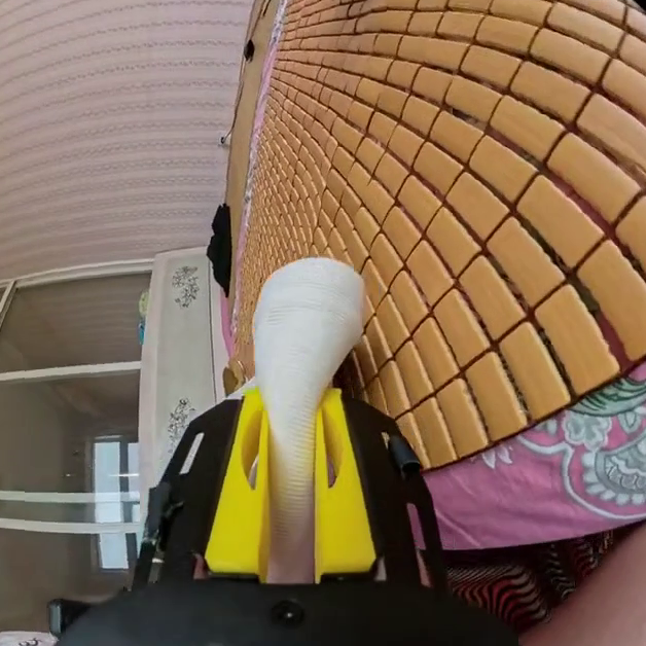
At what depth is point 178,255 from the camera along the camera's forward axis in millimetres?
2128

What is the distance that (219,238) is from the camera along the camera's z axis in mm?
1737

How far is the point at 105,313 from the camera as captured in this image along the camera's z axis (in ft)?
6.211

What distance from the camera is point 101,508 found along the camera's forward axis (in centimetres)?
107.2

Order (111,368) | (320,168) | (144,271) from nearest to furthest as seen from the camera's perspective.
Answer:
(320,168), (111,368), (144,271)

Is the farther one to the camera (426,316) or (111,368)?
(111,368)

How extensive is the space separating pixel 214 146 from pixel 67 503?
2394 millimetres

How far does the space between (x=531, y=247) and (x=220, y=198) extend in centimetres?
223.1

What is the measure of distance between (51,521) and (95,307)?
161.4cm

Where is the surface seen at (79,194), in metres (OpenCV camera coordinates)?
(-1.643, -1.022, 1.521)

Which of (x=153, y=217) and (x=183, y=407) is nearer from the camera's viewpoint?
(x=183, y=407)

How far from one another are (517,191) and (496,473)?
0.165 m

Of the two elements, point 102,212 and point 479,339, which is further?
point 102,212

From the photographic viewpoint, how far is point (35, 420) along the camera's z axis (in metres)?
1.222

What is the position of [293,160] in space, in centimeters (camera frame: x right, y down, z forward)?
(-4.7, -30.6, 51.0)

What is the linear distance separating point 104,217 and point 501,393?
2.494 m

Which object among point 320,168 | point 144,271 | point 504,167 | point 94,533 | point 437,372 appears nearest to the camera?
point 504,167

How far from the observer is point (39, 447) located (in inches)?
44.73

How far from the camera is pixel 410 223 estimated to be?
0.743 feet

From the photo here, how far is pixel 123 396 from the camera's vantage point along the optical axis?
1552 mm

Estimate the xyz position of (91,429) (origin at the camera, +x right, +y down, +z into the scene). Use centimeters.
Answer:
(-146.2, 59.9, 135.5)

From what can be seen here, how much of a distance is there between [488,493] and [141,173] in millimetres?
2296

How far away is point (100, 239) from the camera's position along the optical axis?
1849mm
